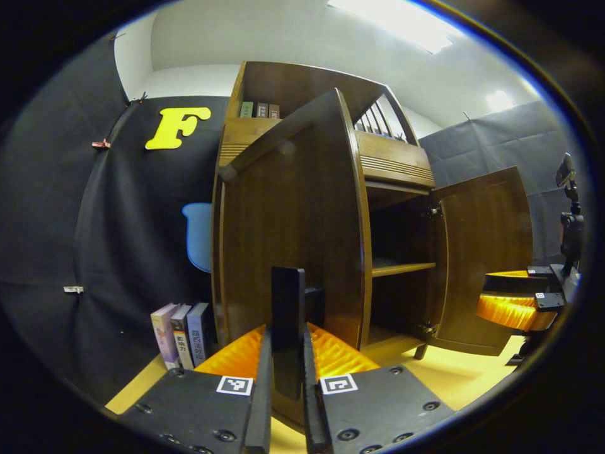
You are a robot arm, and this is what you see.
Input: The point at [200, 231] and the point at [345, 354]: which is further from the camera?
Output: point at [200, 231]
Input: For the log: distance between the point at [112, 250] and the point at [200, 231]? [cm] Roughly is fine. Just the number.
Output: 42
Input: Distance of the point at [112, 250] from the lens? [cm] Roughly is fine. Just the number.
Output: 55
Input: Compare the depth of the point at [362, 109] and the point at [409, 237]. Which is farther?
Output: point at [362, 109]
